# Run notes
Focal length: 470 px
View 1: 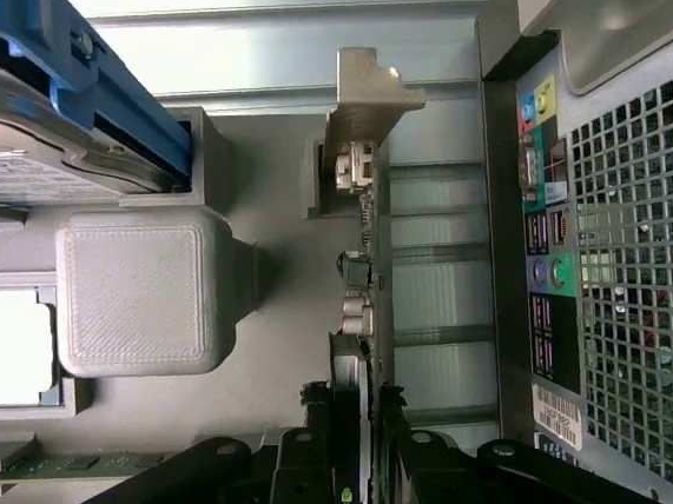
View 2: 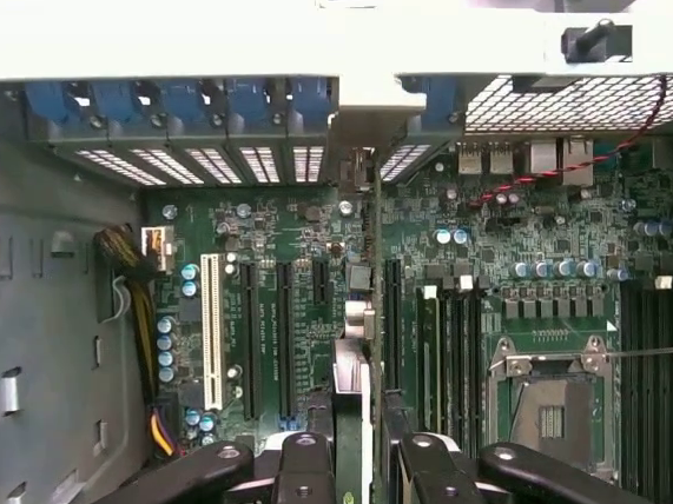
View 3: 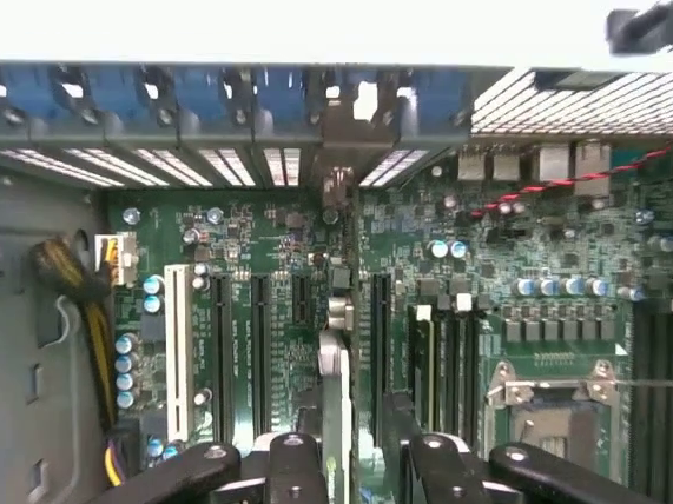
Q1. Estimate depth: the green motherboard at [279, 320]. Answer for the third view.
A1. The estimated depth of the green motherboard at [279, 320] from the camera is 23.7cm.

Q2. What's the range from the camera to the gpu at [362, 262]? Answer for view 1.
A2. The gpu at [362, 262] is at a depth of 15.3cm.

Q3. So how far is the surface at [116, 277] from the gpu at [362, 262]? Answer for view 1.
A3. From the surface at [116, 277] to the gpu at [362, 262] it is 8.8cm.

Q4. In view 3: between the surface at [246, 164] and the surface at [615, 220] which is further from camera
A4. Given the surface at [246, 164] and the surface at [615, 220], the farther one from the lens is the surface at [615, 220].

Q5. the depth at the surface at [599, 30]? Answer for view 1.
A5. The estimated depth of the surface at [599, 30] from the camera is 16.5cm.

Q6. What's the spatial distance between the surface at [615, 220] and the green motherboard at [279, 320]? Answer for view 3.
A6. The distance separating the surface at [615, 220] and the green motherboard at [279, 320] is roughly 18.8cm.

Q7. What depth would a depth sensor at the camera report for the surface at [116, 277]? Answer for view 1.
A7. The surface at [116, 277] sits 7.8cm from the camera.

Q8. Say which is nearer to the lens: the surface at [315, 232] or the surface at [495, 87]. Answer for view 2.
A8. Of the surface at [315, 232] and the surface at [495, 87], the shallower in depth is the surface at [495, 87].

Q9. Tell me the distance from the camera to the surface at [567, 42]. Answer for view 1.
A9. The distance between the lens and the surface at [567, 42] is 17.2cm.

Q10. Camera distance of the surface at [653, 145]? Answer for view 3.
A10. Relative to the camera, the surface at [653, 145] sits at a depth of 23.1cm.

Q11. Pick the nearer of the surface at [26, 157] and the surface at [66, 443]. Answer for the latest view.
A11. Of the two, the surface at [26, 157] and the surface at [66, 443], the one nearest the camera is the surface at [26, 157].

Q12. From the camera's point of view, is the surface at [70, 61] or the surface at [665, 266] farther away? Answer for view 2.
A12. Of the surface at [665, 266] and the surface at [70, 61], the one sitting further away is the surface at [665, 266].

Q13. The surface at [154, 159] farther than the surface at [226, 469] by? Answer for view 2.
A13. Seen from the camera, the surface at [154, 159] lies further off than the surface at [226, 469] by about 9.6cm.

